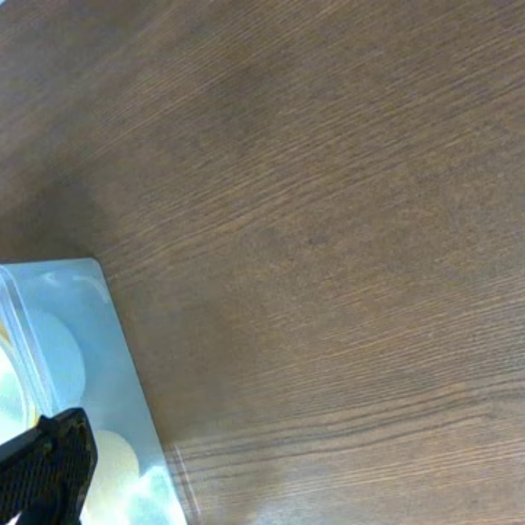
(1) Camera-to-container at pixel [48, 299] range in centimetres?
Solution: Around 33.0 cm.
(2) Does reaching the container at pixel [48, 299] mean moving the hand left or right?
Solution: Pretty sure it's left.
